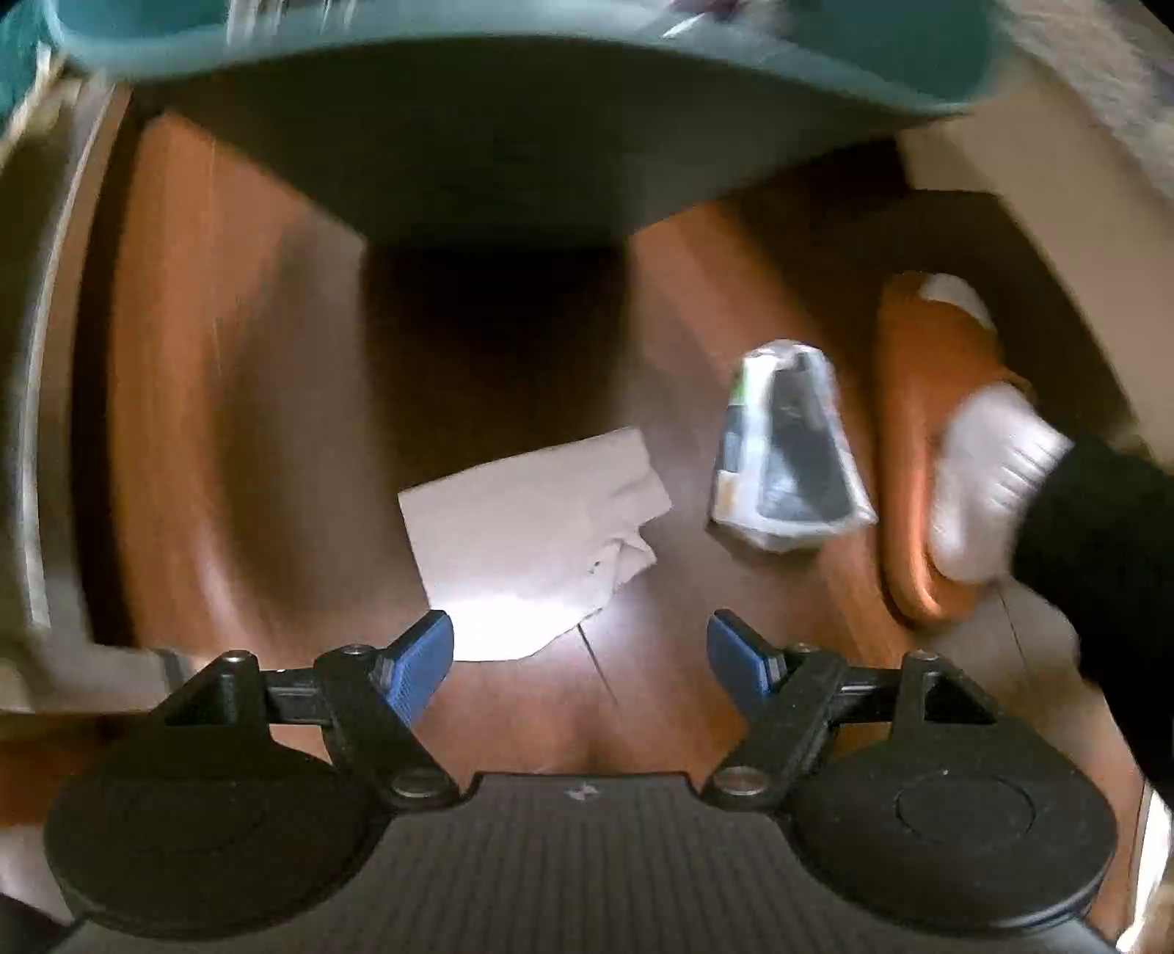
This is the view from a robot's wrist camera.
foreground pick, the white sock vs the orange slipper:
the white sock
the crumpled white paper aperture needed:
9.0 cm
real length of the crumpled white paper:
13.3 cm
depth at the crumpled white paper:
26.7 cm
